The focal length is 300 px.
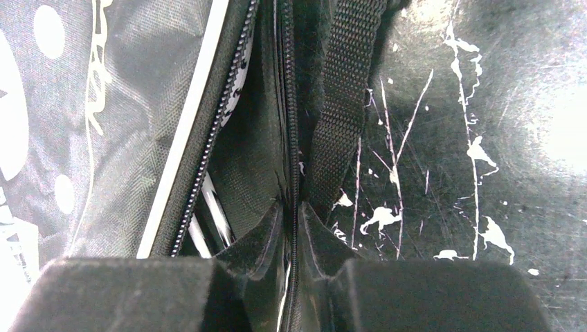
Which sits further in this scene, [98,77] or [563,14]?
[98,77]

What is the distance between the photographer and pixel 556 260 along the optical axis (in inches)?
4.08

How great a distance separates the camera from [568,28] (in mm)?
78

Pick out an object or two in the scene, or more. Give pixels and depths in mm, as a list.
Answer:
- black webbing strap [342, 104]: 118 mm

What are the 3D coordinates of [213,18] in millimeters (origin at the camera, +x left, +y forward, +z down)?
(26, 97, -49)

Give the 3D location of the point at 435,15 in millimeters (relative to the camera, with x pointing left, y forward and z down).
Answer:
(-44, 91, -47)

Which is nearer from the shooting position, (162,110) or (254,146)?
(162,110)

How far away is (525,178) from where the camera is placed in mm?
98

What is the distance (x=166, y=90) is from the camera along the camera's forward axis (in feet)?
0.383

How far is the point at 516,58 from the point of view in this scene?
0.086 m

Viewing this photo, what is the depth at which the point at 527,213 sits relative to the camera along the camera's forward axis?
102 millimetres

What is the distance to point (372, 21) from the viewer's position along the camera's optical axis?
10.0 centimetres

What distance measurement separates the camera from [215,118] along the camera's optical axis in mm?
109

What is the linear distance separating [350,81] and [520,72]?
2.05 inches

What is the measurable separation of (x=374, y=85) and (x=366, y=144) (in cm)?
2.4

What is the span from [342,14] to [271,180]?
79 mm

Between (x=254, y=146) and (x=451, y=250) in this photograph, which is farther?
(x=254, y=146)

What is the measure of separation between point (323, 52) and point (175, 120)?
0.062 meters
